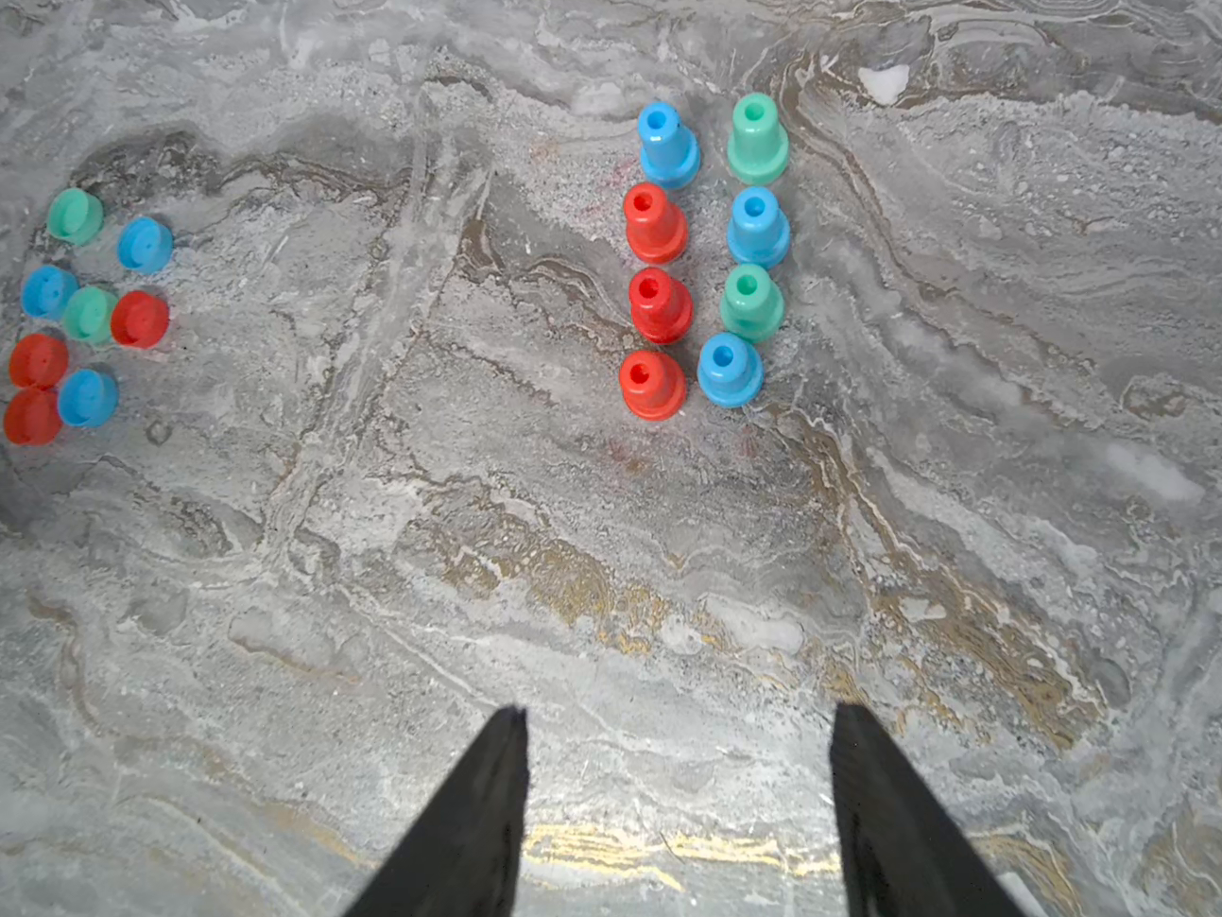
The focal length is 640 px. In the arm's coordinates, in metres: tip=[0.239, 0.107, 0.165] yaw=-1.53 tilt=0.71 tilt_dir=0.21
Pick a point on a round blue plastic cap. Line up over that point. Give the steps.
Round blue plastic cap: at (728, 358)
Going straight down, the gripper lands at: (749, 624)
Offset right in the image ≈ -0.004 m
Offset up in the image ≈ 0.091 m
Image right, in the arm's axes = (cos(yaw), sin(yaw)) = (cos(-1.53), sin(-1.53)) = (0.041, -0.999)
Image up, in the arm's axes = (-sin(yaw), cos(yaw)) = (0.999, 0.041)
Move = offset right * image right + offset up * image up = -0.004 * (0.041, -0.999) + 0.091 * (0.999, 0.041) = (0.091, 0.008) m
Target = tip + move = (0.239, 0.107) + (0.091, 0.008) = (0.330, 0.115) m
Distance to move = sqrt(0.091^2 + 0.008^2) = 0.091 m
Lined up to begin with (within 0.02 m)? 0.091 >= 0.02, so no
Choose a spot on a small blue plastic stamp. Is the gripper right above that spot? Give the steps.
Small blue plastic stamp: at (671, 146)
Going straight down, the gripper lands at: (749, 624)
Offset right in the image ≈ -0.027 m
Offset up in the image ≈ 0.174 m
Image right, in the arm's axes = (cos(yaw), sin(yaw)) = (cos(-1.53), sin(-1.53)) = (0.041, -0.999)
Image up, in the arm's axes = (-sin(yaw), cos(yaw)) = (0.999, 0.041)
Move = offset right * image right + offset up * image up = -0.027 * (0.041, -0.999) + 0.174 * (0.999, 0.041) = (0.173, 0.034) m
Target = tip + move = (0.239, 0.107) + (0.173, 0.034) = (0.412, 0.141) m
Distance to move = sqrt(0.173^2 + 0.034^2) = 0.176 m
Lined up (within 0.02 m)? 0.176 >= 0.02, so no
